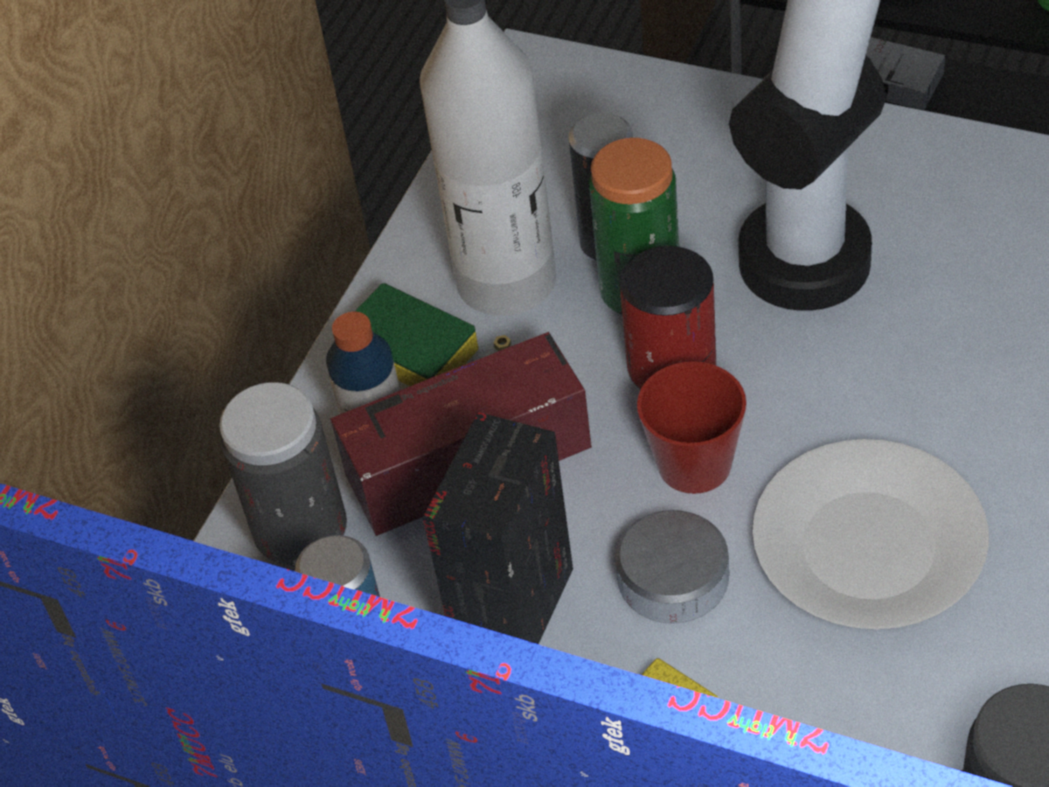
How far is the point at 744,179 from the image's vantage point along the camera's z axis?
178.7cm

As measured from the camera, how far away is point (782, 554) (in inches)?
59.46

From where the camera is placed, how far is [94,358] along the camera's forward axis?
1810 millimetres

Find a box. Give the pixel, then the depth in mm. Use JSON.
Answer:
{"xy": [501, 529], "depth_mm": 1354}

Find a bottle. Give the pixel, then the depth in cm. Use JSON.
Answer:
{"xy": [359, 363], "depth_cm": 156.2}

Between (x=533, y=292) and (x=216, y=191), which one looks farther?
(x=216, y=191)

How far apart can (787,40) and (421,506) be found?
0.455m

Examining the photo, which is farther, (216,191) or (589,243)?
(216,191)

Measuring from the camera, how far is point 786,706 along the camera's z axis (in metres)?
1.441

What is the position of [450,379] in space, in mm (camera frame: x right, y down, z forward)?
(-58, -11, 1571)

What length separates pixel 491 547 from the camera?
1363mm

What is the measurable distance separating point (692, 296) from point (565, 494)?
186 mm

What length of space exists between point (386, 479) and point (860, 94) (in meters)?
0.473

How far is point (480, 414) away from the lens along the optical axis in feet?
4.658

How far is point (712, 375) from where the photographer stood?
1.555 metres

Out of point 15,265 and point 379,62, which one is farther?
point 379,62

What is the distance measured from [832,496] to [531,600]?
0.869ft

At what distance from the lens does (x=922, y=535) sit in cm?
152.0

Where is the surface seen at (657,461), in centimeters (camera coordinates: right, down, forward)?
(10.4, 5.3, 155.6)
